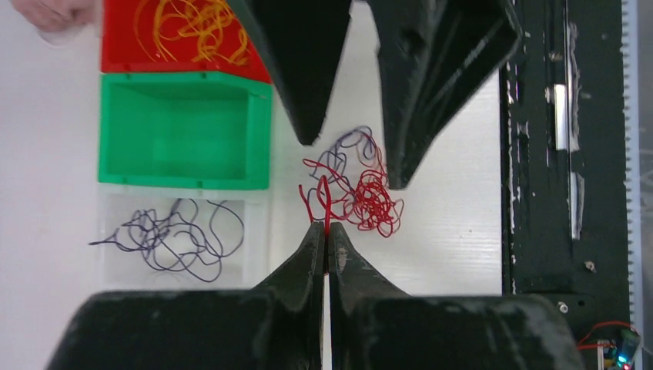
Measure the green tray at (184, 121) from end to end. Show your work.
Real span ~ 18.5 cm
Opposite edges: (100, 126), (270, 132)
Apparent span = sqrt((270 - 100)**2 + (132 - 126)**2) = 170 px
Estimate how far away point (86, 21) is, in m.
0.439
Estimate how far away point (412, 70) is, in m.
0.103
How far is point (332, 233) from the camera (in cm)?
12.5
